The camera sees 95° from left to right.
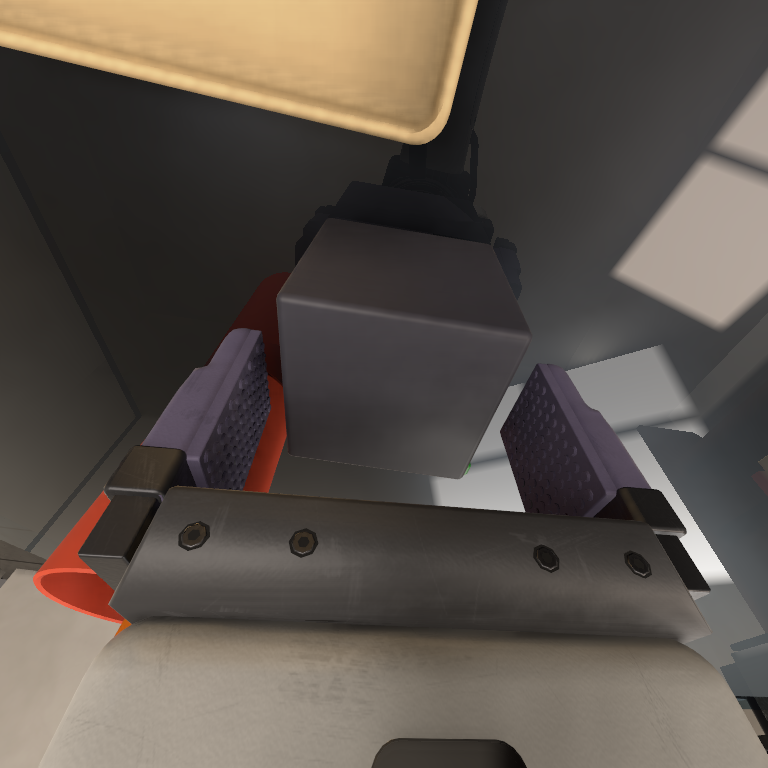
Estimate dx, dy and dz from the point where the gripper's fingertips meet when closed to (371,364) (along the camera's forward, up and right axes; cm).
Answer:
(-4.1, 0.6, -0.8)

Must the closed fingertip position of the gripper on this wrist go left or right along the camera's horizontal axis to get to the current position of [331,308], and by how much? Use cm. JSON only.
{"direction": "left", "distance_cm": 1.7}

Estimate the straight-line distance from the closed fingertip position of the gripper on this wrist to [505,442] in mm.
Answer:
51

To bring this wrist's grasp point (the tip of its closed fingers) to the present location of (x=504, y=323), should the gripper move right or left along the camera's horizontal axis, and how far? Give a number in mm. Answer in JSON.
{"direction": "right", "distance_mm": 25}

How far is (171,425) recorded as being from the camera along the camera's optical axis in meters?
0.080

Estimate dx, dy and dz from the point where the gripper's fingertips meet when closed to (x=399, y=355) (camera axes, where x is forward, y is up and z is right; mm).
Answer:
(-43, 8, -1)

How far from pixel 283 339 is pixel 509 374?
58 mm

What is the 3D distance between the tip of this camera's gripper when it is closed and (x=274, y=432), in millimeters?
68

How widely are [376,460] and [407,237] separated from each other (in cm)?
7.7

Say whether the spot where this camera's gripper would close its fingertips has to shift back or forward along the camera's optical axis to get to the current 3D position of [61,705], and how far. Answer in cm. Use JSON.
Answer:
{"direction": "forward", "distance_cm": 204.8}

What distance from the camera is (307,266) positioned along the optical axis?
92 millimetres

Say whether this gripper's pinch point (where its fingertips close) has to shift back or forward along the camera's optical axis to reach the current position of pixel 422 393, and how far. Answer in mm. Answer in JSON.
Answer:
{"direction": "back", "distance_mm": 35}

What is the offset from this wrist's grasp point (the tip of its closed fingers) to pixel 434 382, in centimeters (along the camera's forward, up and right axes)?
(-3.8, 0.2, 0.9)

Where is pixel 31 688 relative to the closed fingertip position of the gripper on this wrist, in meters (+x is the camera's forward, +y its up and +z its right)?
(2.087, -1.946, -2.259)

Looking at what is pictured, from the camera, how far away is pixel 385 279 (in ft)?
0.305

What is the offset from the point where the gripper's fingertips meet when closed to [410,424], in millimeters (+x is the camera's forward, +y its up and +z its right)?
(-27, -11, 4)

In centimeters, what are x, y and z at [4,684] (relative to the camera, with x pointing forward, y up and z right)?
(221.7, -192.0, -242.5)

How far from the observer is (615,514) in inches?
3.32

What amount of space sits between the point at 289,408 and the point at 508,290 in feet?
0.237

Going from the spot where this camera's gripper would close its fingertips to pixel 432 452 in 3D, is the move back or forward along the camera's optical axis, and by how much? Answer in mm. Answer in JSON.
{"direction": "back", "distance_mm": 19}
